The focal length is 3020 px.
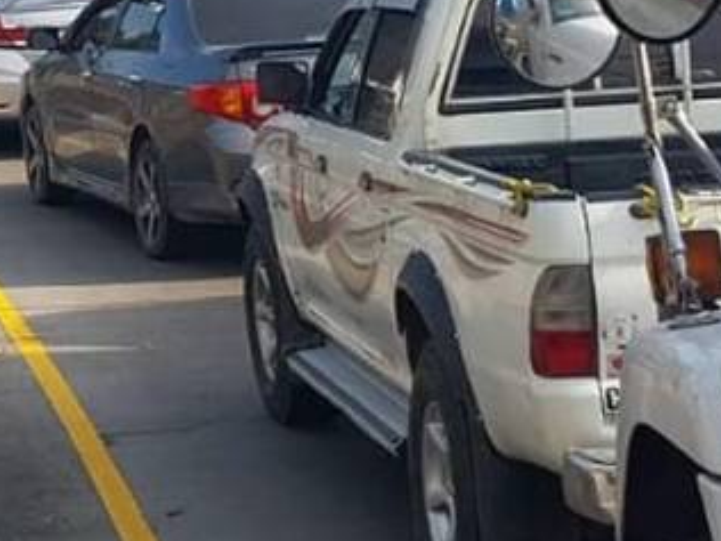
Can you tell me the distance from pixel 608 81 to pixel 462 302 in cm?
156

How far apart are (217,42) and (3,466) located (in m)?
5.05

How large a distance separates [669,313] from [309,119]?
4.24 metres

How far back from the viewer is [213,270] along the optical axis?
49.9 feet

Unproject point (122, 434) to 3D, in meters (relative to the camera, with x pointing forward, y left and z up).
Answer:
(11.12, 0.88, -0.61)

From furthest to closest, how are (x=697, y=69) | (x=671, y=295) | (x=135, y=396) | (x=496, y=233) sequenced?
(x=135, y=396), (x=697, y=69), (x=496, y=233), (x=671, y=295)

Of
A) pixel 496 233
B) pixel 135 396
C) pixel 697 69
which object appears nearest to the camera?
pixel 496 233

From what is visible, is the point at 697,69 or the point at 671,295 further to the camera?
the point at 697,69

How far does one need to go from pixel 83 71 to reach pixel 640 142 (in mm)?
7965

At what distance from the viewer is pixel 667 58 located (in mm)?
8922

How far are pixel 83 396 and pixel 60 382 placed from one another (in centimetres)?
32

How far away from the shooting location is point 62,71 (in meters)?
17.3

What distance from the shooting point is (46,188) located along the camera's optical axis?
58.8 ft

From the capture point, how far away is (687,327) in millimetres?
4933

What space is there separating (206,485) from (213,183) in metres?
4.89

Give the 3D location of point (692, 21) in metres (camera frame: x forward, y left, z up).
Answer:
(3.83, -0.42, 0.31)

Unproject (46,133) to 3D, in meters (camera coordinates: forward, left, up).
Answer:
(17.67, 1.84, 0.80)

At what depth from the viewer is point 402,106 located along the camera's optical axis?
355 inches

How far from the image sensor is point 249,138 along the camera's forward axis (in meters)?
14.8

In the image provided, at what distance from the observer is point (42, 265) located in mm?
15595

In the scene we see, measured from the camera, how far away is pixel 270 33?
15179 millimetres

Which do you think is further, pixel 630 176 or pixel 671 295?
pixel 630 176
